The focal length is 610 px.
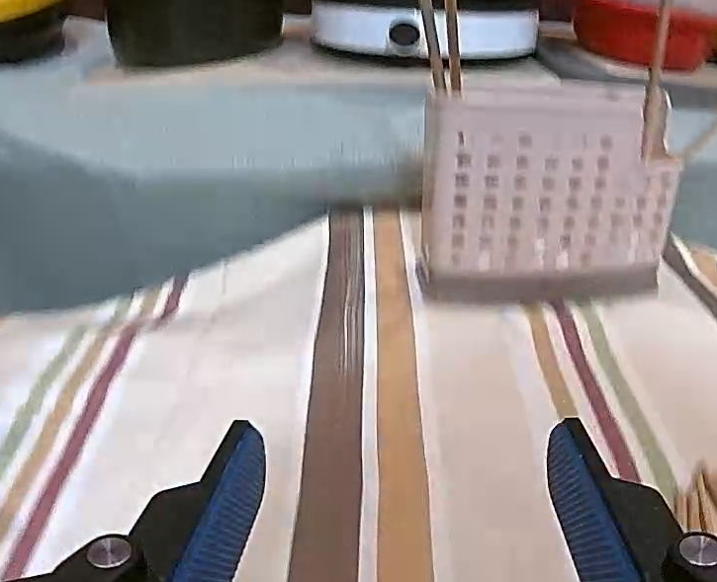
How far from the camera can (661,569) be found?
0.070 metres

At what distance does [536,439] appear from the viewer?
0.309 meters

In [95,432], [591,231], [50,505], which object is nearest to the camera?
[50,505]

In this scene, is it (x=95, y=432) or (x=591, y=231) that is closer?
(x=95, y=432)

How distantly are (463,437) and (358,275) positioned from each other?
0.177m

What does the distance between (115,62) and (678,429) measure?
67.3cm

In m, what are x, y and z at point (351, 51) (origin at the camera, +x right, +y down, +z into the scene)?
(-0.010, -0.243, 0.587)

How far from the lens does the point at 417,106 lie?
54.3cm

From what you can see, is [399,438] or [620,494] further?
[399,438]

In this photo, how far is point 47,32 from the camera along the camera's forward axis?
0.636m

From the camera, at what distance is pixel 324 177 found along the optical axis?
52.7 centimetres

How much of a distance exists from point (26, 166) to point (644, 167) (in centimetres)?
52.8

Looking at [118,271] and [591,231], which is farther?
[118,271]

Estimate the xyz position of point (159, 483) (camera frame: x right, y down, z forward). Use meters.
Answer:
(-0.101, 0.096, 0.284)

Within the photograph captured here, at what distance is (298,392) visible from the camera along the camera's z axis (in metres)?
0.346

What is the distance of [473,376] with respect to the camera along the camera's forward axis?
1.163 feet

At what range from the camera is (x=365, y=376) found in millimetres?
356

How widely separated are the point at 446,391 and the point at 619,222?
17.7 centimetres

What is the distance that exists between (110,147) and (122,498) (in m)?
0.352

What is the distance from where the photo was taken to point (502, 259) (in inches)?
16.01

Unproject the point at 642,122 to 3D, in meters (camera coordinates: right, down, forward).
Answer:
(0.184, -0.111, 0.356)

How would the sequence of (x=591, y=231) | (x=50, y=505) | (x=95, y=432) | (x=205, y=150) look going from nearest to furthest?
(x=50, y=505)
(x=95, y=432)
(x=591, y=231)
(x=205, y=150)

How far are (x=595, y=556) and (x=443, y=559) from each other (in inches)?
7.13
